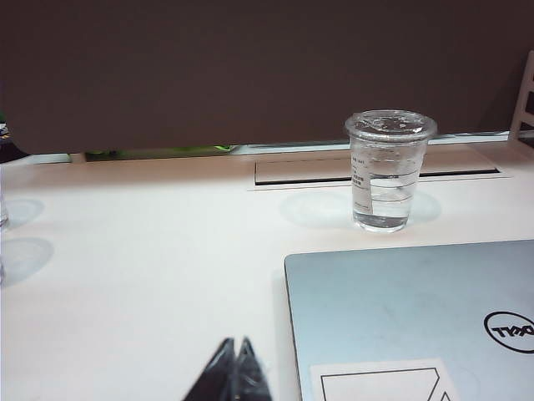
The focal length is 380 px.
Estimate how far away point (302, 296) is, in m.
0.318
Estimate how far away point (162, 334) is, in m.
0.314
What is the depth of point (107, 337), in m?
0.312
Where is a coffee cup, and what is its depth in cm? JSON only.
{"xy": [390, 172], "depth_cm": 39.8}
